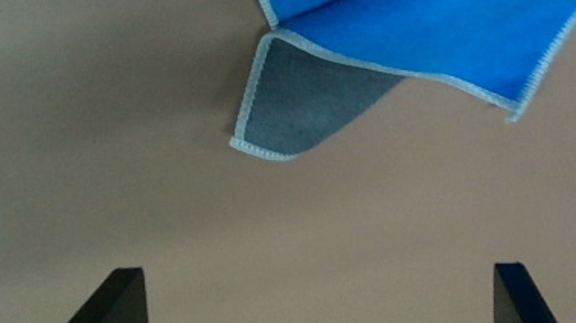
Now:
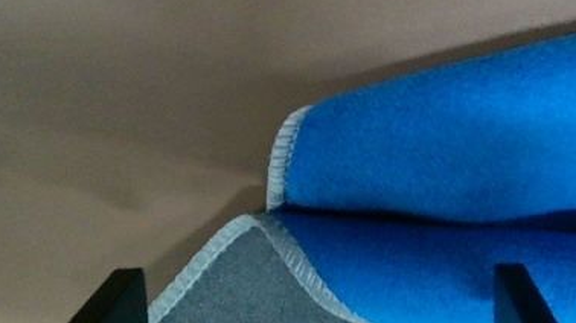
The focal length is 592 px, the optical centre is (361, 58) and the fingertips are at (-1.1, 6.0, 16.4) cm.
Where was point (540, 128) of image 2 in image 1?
out of view
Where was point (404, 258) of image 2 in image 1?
[357, 16]
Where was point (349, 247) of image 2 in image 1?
[326, 25]
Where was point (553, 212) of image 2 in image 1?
out of view
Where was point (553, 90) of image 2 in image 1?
out of view
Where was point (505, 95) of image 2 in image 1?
out of view
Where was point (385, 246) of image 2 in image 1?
[343, 15]
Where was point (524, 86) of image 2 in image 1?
out of view
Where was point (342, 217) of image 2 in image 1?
[313, 11]
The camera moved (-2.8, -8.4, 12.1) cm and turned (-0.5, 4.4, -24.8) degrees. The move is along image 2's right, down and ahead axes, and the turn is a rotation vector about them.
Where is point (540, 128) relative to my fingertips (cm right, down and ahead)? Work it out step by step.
In image 1: out of view, so can't triangulate
Depth by eye: about 15.5 cm
Right of the camera = (x - centre x) * depth / focal length = (540 - 361) * 15.5 / 592 = 4.7 cm
Down from the camera = (y - centre y) * depth / focal length = (128 - 58) * 15.5 / 592 = 1.8 cm
Offset = (right, down, depth) - fingertips = (4.7, 1.8, 15.5) - (-1.1, 6.0, 16.4) = (5.8, -4.2, -0.9) cm
If I closed now, would that point be between the fingertips? no
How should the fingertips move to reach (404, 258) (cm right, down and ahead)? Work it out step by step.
In image 1: (357, 16)
Lens distortion: small
With the camera's turn undone = (357, 16) rotated by (0.5, -4.4, 24.8) degrees = (332, 3)
Shift in y = 3 - 258 = -255 px
Pixels from centre = 3 - 58 = -55 px
Depth = (focal length * move down - pixels from centre * move ahead) / shift = (592 * (-8.4) - (-55) * 12.1) / (-255) = (-4972.8 - (-665.5)) / (-255) = -4307.3 / (-255) = 16.9 cm
Right of the camera = (x - centre x) * depth / focal length = (404 - 361) * 16.9 / 592 = 1.2 cm
Down from the camera = (y - centre y) * depth / focal length = (258 - 58) * 16.9 / 592 = 5.7 cm
Offset = (right, down, depth) - fingertips = (1.2, 5.7, 16.9) - (-1.1, 6.0, 16.4) = (2.3, -0.3, 0.5) cm
If I closed now, would that point be between the fingertips? maybe
